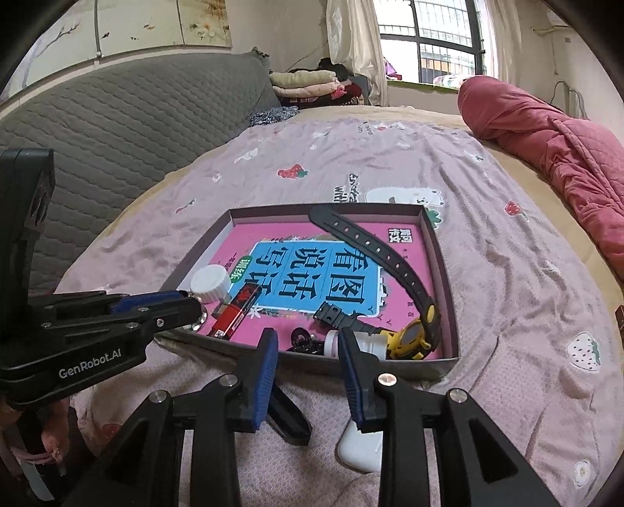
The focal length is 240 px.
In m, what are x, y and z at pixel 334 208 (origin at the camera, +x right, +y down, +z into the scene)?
(0.035, -0.091, 0.330)

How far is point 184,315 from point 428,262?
0.248 meters

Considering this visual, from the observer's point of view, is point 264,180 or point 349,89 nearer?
point 264,180

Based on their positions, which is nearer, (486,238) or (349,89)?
(486,238)

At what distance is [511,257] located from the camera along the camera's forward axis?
237 millimetres

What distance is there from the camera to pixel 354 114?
1117mm

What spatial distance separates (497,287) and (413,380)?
162mm

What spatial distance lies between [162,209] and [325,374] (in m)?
0.525

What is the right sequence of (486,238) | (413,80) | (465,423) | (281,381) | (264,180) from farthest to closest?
(413,80) → (264,180) → (486,238) → (281,381) → (465,423)

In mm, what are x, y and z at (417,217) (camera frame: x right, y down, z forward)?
(150, -77, 303)

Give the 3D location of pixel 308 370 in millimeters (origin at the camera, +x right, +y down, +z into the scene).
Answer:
(-1, 80, 185)

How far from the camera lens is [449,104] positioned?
1887 millimetres

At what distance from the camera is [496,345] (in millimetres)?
169

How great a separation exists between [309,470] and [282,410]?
0.174ft

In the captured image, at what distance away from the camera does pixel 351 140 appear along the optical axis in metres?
0.627

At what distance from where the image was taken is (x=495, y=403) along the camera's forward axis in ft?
0.422

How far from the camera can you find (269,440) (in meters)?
0.154

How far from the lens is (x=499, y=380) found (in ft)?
0.467

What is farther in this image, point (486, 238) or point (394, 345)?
point (486, 238)

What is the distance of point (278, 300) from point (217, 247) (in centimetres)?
15.4

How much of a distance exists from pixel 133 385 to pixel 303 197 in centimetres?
39.8

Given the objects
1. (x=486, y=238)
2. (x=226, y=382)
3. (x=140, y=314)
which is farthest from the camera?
(x=486, y=238)

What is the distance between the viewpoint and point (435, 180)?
42.1cm
